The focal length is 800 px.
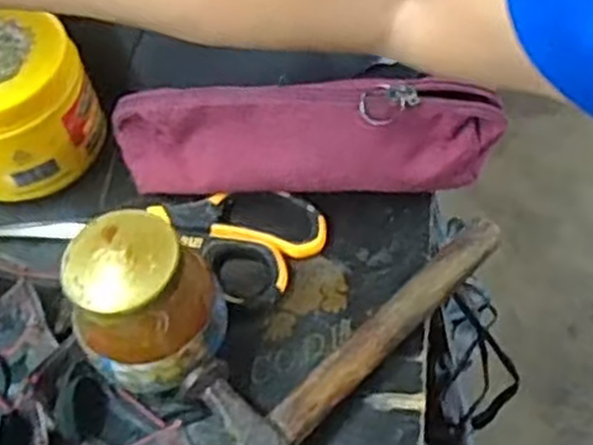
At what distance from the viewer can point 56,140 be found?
48.6 centimetres

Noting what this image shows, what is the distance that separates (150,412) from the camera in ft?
1.434

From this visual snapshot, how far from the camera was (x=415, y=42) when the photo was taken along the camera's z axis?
1.116ft

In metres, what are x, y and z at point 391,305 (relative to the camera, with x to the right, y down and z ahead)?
(0.052, 0.044, 0.432)

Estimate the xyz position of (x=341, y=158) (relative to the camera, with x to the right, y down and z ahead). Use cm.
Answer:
(2.7, -3.8, 46.3)

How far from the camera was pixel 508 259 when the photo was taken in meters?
1.255

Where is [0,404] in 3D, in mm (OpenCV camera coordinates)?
(-150, 92, 441)

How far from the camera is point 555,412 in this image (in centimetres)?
113.5

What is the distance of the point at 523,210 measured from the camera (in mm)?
1272

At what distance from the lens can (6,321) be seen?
1.514ft

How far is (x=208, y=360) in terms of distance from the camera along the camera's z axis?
426mm

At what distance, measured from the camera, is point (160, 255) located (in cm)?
38.1

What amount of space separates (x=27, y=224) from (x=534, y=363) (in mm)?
866
